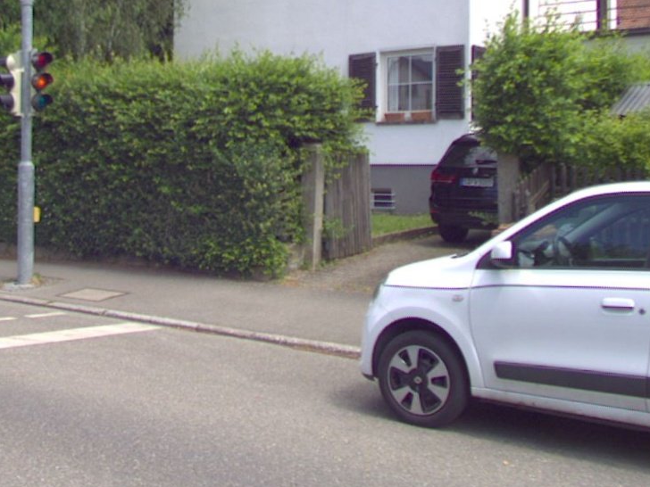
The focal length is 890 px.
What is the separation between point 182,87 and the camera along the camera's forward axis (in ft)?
39.6

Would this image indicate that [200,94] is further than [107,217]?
No

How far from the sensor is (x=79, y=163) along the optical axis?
13.2 metres

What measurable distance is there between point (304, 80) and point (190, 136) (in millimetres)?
1704

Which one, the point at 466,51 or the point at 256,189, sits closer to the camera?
the point at 256,189

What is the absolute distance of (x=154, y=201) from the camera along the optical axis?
12.4m

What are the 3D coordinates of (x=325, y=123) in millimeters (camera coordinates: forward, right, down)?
(12453, -8, -1631)

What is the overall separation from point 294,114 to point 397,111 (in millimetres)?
6438

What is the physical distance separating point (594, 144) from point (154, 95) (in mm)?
5809

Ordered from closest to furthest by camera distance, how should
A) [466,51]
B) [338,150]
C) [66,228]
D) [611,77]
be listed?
1. [611,77]
2. [338,150]
3. [66,228]
4. [466,51]

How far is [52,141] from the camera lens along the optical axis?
13.5 m

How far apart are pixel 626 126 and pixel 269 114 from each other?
421cm

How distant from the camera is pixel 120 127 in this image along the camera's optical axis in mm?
12526

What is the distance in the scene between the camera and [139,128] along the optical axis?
12352 mm

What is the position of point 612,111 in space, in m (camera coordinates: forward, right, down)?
(10.47, 3.17, -1.46)

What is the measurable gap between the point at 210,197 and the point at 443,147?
6.53 metres

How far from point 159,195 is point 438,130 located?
21.8 ft

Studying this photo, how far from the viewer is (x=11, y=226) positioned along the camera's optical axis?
14.4 meters

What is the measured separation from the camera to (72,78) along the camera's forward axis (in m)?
15.3

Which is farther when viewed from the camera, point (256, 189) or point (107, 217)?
point (107, 217)

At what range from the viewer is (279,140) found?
11.7 meters

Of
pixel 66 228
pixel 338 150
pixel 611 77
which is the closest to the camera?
pixel 611 77

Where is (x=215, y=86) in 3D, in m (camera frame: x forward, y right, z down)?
(11.75, -1.48, -2.04)
